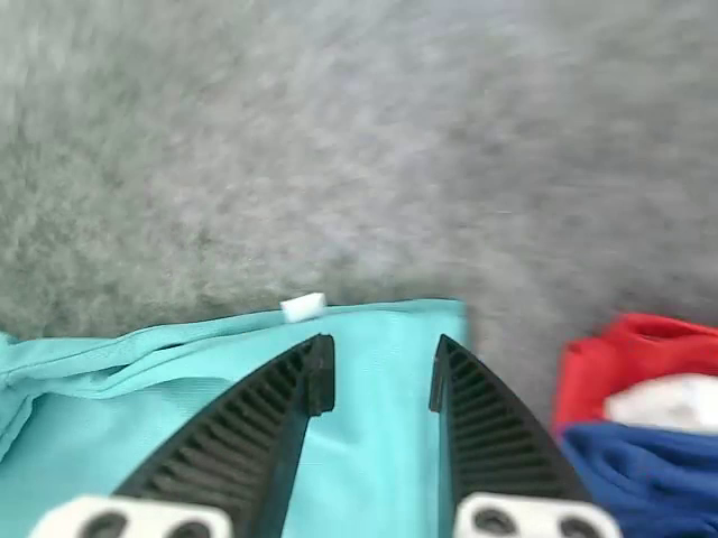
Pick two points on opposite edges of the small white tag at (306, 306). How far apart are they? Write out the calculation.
Physical size ≈ 1.8 cm
Edge pixels: (284, 313), (325, 301)
Apparent size = sqrt((325 - 284)^2 + (313 - 301)^2) = 43 px
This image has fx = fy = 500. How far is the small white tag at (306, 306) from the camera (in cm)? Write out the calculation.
Depth = focal length * physical size / apparent size = 500 * 1.8 / 43 = 20.9 cm
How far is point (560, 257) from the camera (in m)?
0.209
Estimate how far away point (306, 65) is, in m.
0.187
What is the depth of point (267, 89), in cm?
18.8
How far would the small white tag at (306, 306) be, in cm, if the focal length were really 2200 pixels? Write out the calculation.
Depth = focal length * physical size / apparent size = 2200 * 1.8 / 43 = 92.1 cm
